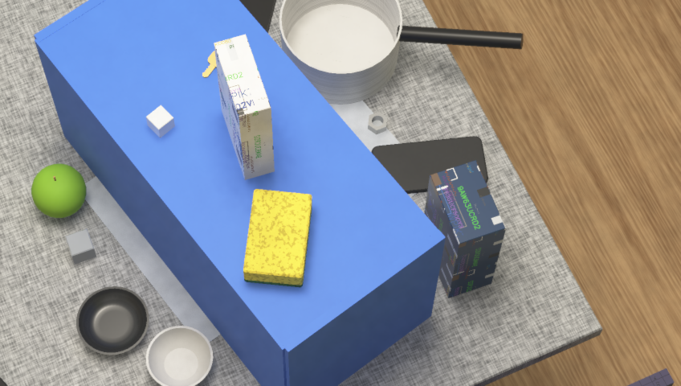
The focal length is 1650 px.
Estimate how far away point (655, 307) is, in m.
3.14
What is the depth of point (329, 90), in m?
2.29
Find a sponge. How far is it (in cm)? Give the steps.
Location: (278, 238)
Opposite edges: (272, 284), (283, 191)
Size in pixels = sqrt((283 - 272)^2 + (284 - 191)^2) = 94 px
Actual size ≈ 11.1 cm
Depth = focal length * actual size / size in pixels = 1650 * 11.1 / 94 = 194.8 cm
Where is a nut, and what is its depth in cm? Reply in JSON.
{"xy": [378, 117], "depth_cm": 231.2}
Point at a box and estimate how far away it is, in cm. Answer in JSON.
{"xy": [245, 106], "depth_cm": 183.6}
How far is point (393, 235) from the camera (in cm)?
195.6
